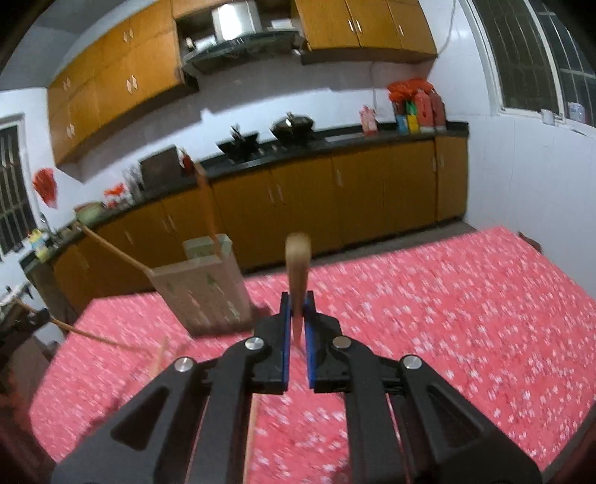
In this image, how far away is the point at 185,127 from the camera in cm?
162.5

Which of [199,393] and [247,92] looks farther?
[247,92]

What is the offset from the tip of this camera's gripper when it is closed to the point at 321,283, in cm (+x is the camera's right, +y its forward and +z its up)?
(4.4, 29.2, -4.0)

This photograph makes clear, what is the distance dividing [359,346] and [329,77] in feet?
6.834

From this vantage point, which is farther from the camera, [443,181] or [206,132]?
[206,132]

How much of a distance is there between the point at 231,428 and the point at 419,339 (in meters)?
0.300

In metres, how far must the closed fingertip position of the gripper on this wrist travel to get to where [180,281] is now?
0.229

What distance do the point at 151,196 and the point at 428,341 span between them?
5.489ft

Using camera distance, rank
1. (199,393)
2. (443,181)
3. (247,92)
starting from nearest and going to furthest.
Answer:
1. (199,393)
2. (443,181)
3. (247,92)

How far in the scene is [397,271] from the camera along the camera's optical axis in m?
0.405

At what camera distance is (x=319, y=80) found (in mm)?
1569

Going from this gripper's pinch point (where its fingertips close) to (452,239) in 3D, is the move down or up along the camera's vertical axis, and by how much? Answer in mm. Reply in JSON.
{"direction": "up", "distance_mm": 44}

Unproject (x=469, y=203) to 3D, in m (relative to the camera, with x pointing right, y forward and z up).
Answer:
(1.478, 1.539, 0.340)

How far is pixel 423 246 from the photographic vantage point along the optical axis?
0.455 metres

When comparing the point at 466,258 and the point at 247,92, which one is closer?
the point at 466,258

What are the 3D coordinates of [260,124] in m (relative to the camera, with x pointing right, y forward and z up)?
(-0.303, 1.693, 0.980)

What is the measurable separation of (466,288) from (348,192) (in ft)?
3.953

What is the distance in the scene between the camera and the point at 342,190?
1436 millimetres

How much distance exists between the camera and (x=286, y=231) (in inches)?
59.98

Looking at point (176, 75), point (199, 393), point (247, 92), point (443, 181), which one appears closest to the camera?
point (199, 393)

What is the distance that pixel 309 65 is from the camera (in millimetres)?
1498

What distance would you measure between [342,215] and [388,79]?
1.402 meters

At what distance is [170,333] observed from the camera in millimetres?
360

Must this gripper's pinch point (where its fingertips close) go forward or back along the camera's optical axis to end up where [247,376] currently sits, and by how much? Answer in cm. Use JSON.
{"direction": "back", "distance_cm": 6.6}

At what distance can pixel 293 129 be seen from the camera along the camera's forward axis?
1.414m

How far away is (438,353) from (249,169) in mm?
1326

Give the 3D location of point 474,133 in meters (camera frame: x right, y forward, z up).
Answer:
(1.365, 1.213, 0.841)
